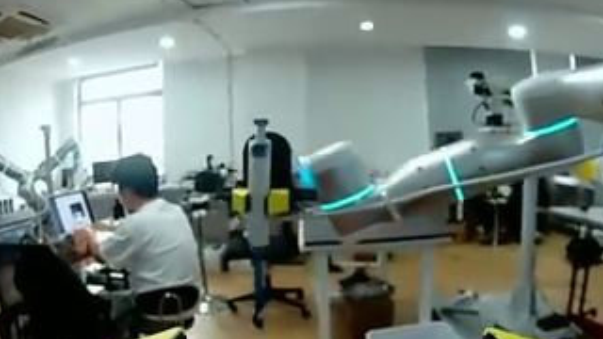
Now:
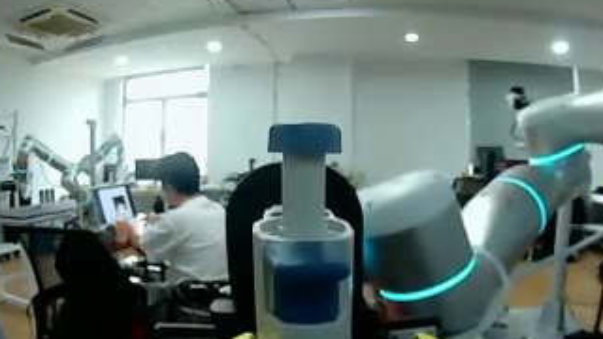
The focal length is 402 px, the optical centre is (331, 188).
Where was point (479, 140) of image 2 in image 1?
[437, 125]
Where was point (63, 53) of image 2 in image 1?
[15, 57]
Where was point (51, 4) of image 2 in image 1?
[2, 7]
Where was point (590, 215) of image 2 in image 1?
[554, 197]
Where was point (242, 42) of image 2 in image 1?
[194, 37]
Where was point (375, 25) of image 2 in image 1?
[330, 15]
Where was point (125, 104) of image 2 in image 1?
[80, 106]
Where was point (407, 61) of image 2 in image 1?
[362, 49]
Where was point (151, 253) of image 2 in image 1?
[112, 260]
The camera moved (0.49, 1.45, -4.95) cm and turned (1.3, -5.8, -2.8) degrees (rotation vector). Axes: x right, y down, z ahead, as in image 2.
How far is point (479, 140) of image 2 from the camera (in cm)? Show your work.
Same point in image 1: (437, 125)
Lens distortion: too large to triangulate
Depth by eye: about 521.5 cm
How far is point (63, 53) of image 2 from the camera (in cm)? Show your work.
Same point in image 1: (15, 57)
Lens distortion: too large to triangulate
Depth by eye: about 391.3 cm
